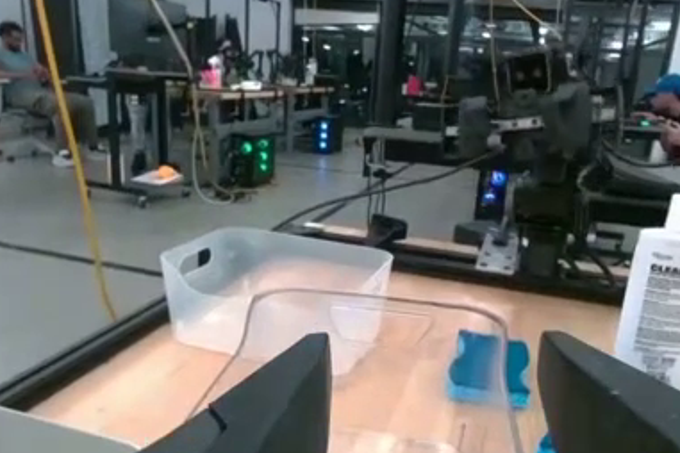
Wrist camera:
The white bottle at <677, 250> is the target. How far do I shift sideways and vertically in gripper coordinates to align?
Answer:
224 millimetres to the right, then 100 millimetres down
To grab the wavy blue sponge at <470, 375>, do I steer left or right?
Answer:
Right
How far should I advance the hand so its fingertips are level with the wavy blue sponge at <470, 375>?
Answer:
341 millimetres
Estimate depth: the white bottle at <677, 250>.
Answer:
453 millimetres
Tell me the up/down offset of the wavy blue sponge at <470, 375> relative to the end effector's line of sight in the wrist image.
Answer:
220 millimetres down
